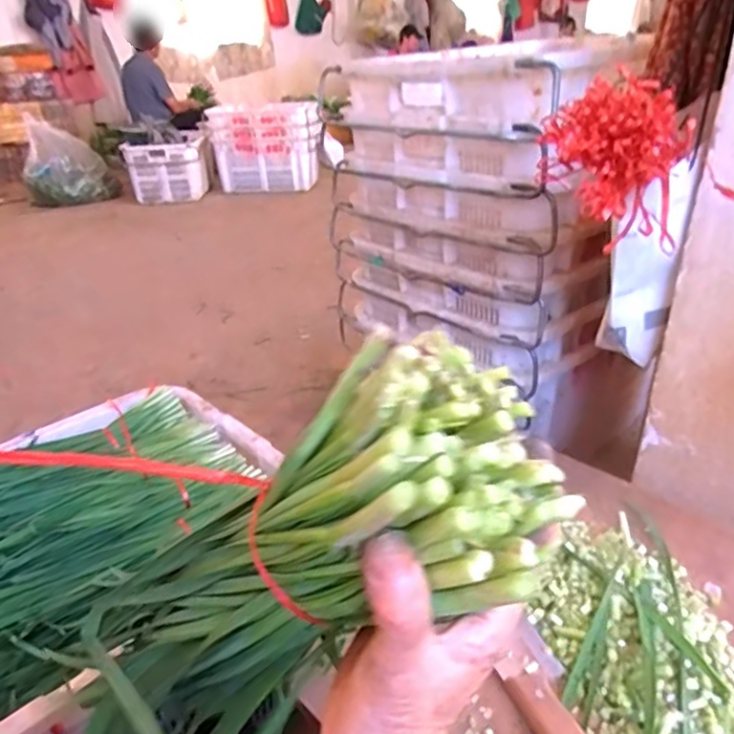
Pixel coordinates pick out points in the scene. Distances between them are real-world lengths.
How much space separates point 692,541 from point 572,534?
125mm

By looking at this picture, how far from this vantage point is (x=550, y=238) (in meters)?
0.856

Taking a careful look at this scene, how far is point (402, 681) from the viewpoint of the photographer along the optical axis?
209 millimetres

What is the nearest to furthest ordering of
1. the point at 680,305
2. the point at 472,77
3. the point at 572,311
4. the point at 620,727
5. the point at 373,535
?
the point at 373,535, the point at 620,727, the point at 680,305, the point at 472,77, the point at 572,311

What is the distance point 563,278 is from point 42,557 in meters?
0.821

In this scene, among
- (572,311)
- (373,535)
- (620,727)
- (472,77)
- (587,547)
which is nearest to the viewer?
(373,535)

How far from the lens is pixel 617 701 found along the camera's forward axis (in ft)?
1.514

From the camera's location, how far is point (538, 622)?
537 millimetres

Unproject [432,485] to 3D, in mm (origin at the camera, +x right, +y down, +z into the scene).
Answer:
(21, 39, 193)

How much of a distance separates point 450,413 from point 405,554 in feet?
0.170

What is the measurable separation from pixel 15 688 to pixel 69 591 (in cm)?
9.8

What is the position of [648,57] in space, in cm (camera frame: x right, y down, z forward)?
(39.5, -43.4, 83.1)

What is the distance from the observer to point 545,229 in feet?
2.852

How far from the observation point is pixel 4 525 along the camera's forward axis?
2.328ft

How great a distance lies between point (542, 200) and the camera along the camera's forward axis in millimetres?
852

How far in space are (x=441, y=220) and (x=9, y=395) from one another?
4.857ft

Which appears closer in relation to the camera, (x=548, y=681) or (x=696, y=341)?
(x=548, y=681)

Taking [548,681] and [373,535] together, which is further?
[548,681]

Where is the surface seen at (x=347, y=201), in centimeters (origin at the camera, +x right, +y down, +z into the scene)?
(-3.9, -32.7, 116.7)

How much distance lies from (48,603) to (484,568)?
60.6 cm

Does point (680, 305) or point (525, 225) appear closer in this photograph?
point (680, 305)

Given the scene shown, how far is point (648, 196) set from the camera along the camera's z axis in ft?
1.994

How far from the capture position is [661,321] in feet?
2.482
